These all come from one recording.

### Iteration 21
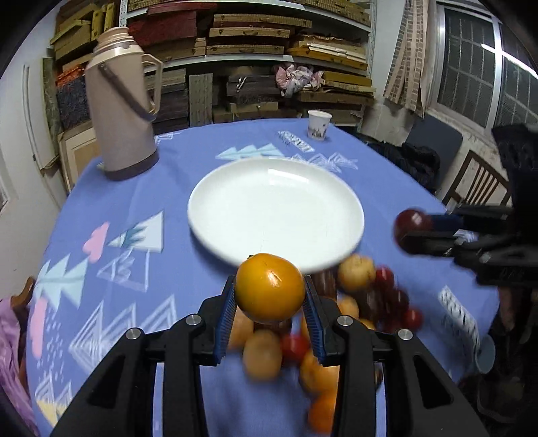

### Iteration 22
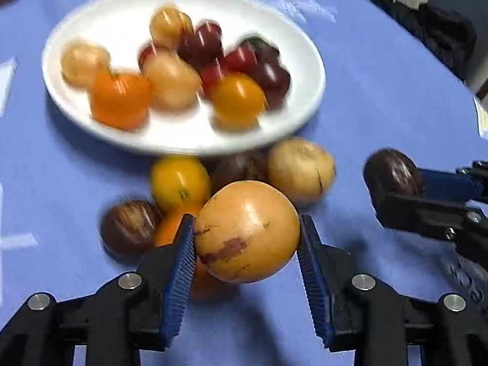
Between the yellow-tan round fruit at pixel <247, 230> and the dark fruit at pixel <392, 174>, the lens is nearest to the yellow-tan round fruit.
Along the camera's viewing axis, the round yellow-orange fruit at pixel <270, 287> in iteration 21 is 9cm out.
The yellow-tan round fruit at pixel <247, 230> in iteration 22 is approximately 4cm in width.
